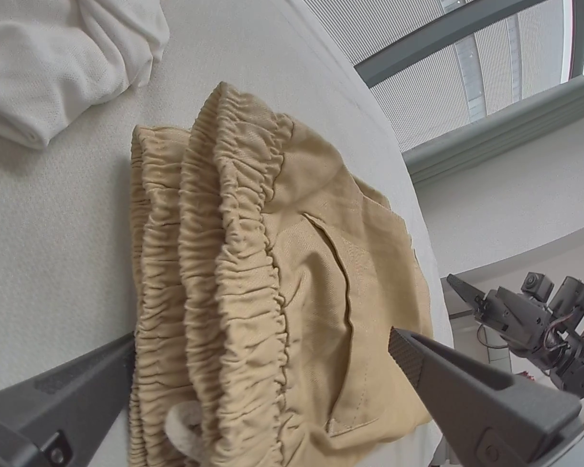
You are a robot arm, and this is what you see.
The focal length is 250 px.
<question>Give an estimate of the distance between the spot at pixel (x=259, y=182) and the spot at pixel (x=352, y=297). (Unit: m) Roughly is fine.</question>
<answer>About 0.07m, straight-line.</answer>
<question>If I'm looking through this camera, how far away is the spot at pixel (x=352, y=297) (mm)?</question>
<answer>I'd estimate 120mm.</answer>
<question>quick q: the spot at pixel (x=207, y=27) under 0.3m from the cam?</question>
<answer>Yes</answer>
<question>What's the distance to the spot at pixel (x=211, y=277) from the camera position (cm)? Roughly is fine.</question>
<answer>Approximately 6cm.</answer>
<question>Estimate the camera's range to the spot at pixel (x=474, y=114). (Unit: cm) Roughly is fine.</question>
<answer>It's about 135cm away.</answer>
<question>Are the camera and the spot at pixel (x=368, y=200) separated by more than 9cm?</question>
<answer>Yes</answer>
